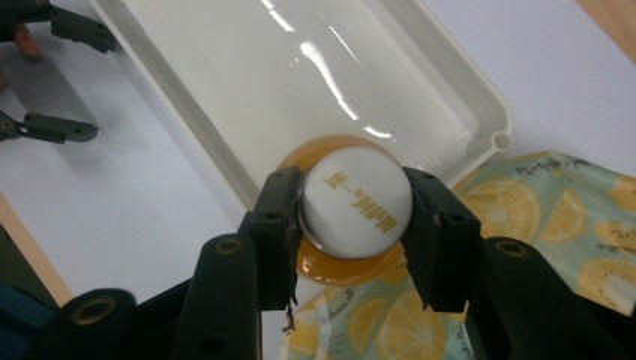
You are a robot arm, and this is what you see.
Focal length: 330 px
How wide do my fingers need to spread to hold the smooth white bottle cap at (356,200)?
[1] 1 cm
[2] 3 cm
2
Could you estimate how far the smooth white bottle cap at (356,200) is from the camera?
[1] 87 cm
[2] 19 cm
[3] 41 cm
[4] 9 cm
4
